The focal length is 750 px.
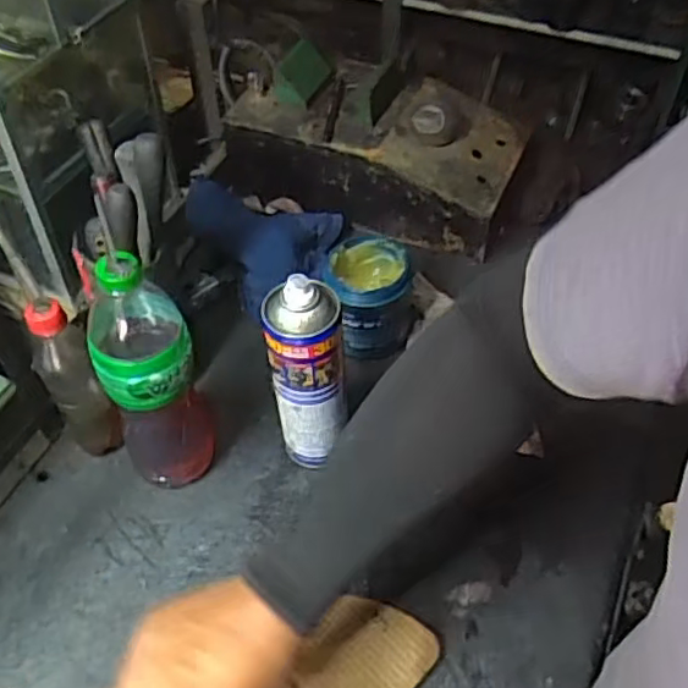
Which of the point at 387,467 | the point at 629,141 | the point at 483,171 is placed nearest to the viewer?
the point at 387,467

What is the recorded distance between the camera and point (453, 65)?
182.0 cm

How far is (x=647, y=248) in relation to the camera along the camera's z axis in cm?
33.2

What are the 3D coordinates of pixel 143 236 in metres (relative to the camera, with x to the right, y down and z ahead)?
(-0.182, -0.097, 0.677)

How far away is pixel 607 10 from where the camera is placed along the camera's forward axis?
5.050ft

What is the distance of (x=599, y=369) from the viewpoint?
0.373 meters

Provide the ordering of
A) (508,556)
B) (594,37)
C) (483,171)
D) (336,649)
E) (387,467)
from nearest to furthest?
(387,467) < (336,649) < (508,556) < (483,171) < (594,37)

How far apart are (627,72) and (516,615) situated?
1.343m

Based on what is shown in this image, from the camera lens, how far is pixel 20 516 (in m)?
0.692

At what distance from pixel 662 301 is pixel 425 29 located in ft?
5.077

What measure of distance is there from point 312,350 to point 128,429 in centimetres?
19.0

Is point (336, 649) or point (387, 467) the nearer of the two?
point (387, 467)

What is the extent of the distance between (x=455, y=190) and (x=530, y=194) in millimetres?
148

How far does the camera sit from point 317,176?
3.035ft

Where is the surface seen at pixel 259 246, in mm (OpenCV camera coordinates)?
(-95, -110, 844)

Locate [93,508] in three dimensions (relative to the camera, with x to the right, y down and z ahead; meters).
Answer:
(-0.237, 0.156, 0.696)

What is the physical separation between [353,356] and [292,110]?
1.035ft

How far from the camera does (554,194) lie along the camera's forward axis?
0.959m

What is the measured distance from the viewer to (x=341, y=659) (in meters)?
0.610

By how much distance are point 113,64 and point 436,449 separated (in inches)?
24.41

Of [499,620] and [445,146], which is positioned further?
[445,146]

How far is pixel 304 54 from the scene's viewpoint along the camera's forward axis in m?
0.922
